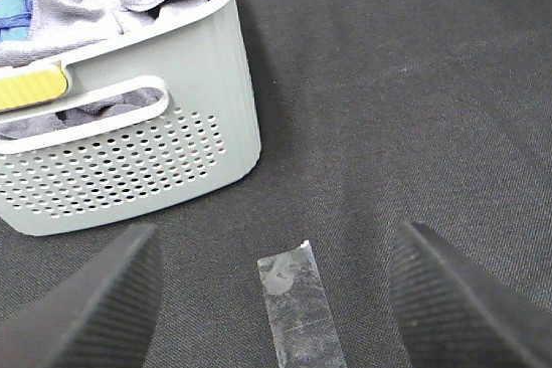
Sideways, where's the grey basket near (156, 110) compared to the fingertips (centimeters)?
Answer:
7.7 centimeters left.
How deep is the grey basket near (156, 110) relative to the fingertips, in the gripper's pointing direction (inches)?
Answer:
8.6 inches.
